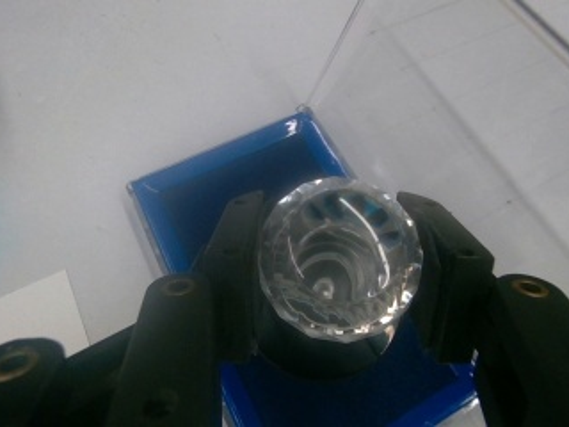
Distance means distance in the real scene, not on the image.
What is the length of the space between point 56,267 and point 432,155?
176 mm

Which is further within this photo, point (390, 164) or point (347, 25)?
point (347, 25)

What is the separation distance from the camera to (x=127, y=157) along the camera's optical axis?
0.603 ft

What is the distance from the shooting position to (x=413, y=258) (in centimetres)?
8.3

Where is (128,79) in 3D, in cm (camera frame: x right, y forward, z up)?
(-8.0, 20.2, 6.9)

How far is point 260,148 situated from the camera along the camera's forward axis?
0.556 feet

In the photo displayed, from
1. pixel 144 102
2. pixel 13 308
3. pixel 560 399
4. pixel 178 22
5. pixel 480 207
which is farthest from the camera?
pixel 178 22

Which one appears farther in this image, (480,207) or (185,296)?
(480,207)

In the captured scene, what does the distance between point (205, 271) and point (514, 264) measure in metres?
0.147

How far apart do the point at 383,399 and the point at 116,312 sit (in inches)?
4.17

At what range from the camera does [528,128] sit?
194 millimetres

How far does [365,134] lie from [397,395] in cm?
11.9

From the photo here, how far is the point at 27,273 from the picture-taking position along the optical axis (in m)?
0.161

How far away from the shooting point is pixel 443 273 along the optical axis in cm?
7.7

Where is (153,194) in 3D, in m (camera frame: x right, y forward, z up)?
(-0.053, 0.160, 0.008)

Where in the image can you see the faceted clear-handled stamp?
(338, 257)

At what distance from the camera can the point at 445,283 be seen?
0.077m

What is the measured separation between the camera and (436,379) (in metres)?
0.132
